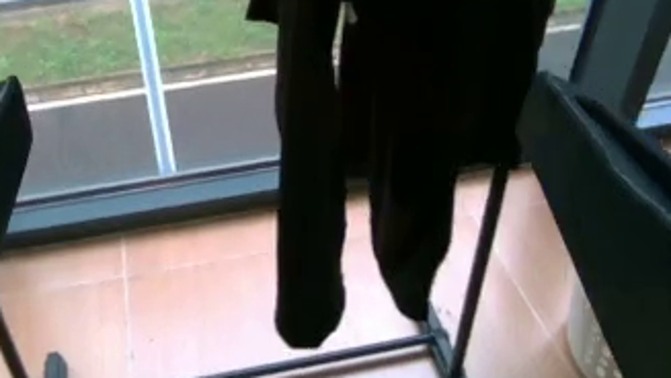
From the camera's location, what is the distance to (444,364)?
1.07 m

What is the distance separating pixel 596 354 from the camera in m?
1.08

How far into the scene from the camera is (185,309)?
1.08m

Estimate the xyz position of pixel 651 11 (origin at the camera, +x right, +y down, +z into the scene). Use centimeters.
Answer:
(55.1, -31.7, 124.8)

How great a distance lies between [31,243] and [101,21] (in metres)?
0.44

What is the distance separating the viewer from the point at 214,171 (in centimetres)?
126.3

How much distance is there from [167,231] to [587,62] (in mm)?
882

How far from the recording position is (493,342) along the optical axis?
3.711 ft

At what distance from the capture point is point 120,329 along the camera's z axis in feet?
3.41

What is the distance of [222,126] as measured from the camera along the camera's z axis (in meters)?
1.26

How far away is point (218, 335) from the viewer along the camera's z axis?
1.05 meters

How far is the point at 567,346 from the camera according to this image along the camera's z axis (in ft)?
3.75

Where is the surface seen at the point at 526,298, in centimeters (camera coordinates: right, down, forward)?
(31.2, 18.1, 120.4)

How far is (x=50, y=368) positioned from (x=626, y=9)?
3.806 feet

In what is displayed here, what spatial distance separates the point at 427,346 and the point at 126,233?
558mm

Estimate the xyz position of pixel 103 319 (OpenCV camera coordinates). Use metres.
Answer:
(-0.372, 0.210, 1.048)
